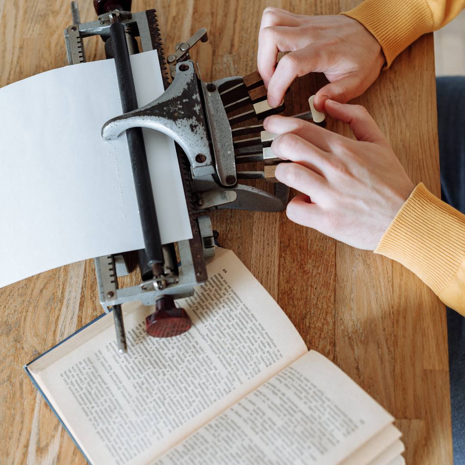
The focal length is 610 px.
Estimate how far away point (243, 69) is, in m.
0.771
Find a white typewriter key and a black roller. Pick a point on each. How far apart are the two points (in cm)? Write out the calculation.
White typewriter key: at (263, 106), depth ≈ 69.6 cm
Black roller: at (137, 149), depth ≈ 60.7 cm
Offset across the image ≈ 14.4 cm
Depth offset = 69.6 − 60.7 = 8.9 cm
Straight-line distance = √(offset across the image² + depth offset²) = √(14.4² + 8.9²) = 16.9 cm
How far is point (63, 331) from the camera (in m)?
0.661
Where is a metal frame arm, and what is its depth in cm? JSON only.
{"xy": [173, 119], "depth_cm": 61.0}
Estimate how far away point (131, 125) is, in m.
0.607
